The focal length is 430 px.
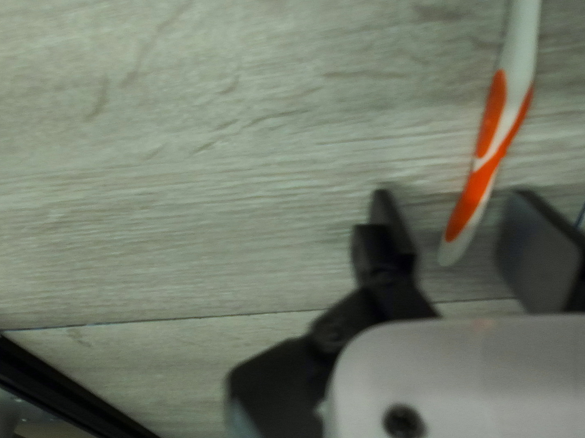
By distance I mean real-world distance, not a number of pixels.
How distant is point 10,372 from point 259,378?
0.260 meters

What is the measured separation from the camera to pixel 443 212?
6.74 inches

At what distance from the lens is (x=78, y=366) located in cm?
30.0

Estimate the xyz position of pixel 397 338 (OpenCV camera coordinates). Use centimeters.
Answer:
(1.9, 2.2, 8.1)

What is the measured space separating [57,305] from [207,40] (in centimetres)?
18.1

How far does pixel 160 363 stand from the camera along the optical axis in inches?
11.58

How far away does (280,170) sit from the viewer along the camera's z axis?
15.5 centimetres

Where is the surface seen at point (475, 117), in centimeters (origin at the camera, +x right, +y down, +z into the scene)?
(5.6, -3.1, 13.7)

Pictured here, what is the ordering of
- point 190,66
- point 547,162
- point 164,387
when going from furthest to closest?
point 164,387 → point 547,162 → point 190,66

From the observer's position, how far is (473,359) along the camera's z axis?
77 millimetres

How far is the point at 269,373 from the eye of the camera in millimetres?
99

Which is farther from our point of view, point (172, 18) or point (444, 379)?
point (172, 18)

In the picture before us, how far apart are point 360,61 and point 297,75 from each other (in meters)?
0.018

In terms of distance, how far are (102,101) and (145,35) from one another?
28 mm

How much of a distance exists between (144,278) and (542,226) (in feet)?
0.552

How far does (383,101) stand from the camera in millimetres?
133

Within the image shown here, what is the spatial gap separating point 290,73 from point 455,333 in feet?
0.270

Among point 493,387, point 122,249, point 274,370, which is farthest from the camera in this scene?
point 122,249

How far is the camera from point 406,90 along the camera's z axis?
12.9 cm

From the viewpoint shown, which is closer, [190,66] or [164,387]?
[190,66]

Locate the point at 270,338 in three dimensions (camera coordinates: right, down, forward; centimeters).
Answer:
(-1.3, 7.1, 26.0)

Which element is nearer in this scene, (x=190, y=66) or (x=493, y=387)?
(x=493, y=387)

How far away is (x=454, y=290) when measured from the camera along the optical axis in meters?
0.215
